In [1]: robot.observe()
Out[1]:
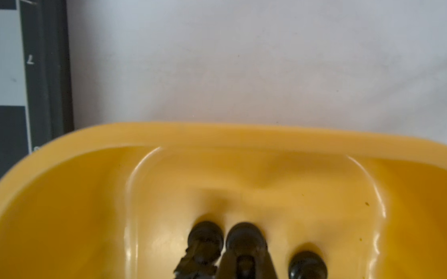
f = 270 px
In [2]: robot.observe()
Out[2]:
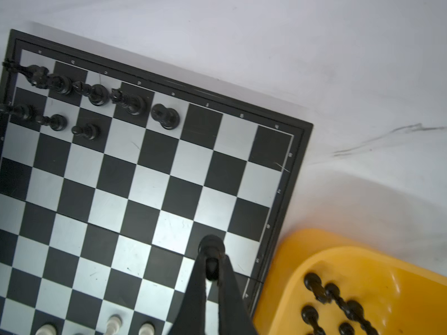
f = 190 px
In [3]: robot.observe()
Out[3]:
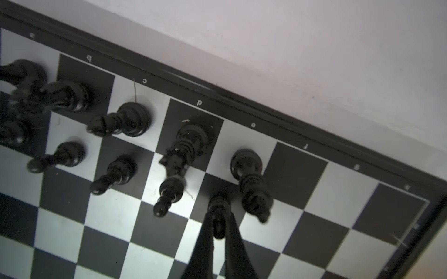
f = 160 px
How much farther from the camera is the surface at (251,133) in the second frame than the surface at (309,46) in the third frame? 81 mm
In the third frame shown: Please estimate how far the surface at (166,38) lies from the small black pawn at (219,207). 112 mm
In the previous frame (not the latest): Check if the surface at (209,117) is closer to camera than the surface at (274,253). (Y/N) Y
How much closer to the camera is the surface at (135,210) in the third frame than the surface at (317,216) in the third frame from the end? 25 mm
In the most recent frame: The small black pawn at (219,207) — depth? 96 mm
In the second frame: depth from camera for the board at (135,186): 189 mm
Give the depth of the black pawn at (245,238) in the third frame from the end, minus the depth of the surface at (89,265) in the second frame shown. -62 mm
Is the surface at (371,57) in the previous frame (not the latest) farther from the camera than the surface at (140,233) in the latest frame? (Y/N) Y
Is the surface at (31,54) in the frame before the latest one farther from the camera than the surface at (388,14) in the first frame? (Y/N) Y
